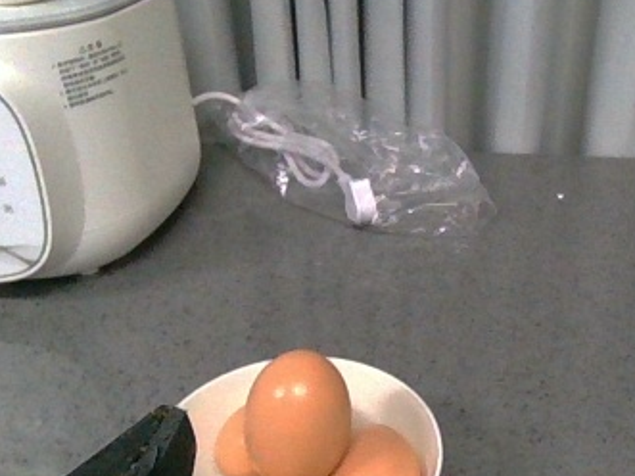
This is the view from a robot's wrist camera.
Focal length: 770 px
Operator: Which sits in front relative to the camera, the surface at (375,148) or the surface at (626,265)?
Robot: The nearer one is the surface at (626,265).
Operator: depth of the surface at (584,229)
Robot: Around 552 mm.
Operator: What distance separates the surface at (486,198) from the camera?
Robot: Somewhere near 563 mm.
Operator: What's the depth of the surface at (540,365) in this frame?
Robot: About 414 mm from the camera.
Operator: Looking at this photo, what's the depth of the surface at (60,114)?
Robot: It's 444 mm away.
